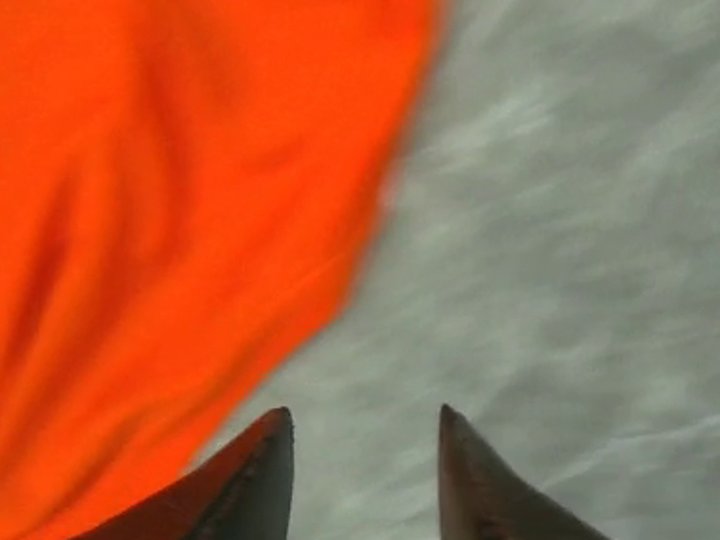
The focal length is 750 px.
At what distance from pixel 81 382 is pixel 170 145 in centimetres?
10.3

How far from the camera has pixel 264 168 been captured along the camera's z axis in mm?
308

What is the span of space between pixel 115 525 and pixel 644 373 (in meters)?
0.31

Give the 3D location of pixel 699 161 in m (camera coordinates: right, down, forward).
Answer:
(0.153, -0.049, 0.335)

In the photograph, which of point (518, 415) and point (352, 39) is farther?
point (518, 415)

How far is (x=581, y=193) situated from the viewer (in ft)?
1.08

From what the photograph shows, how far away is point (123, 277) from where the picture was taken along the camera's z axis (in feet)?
1.01

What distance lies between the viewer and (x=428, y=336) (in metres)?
0.33

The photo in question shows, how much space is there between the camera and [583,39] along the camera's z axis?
0.32 metres

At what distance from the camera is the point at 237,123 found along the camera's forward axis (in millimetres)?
304

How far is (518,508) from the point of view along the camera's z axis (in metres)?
0.09

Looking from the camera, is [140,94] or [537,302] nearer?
[140,94]

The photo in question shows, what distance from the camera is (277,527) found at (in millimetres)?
129

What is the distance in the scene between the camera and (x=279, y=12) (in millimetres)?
300

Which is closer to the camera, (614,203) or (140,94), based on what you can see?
(140,94)

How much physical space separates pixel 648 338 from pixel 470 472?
0.27 meters

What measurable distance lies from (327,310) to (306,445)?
63 millimetres

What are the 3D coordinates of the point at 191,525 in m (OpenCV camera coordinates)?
(-0.020, 0.030, 0.087)

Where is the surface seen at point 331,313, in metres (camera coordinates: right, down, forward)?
(-0.012, 0.019, 0.322)

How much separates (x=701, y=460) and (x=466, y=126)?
0.20m

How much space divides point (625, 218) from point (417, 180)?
9.7 centimetres
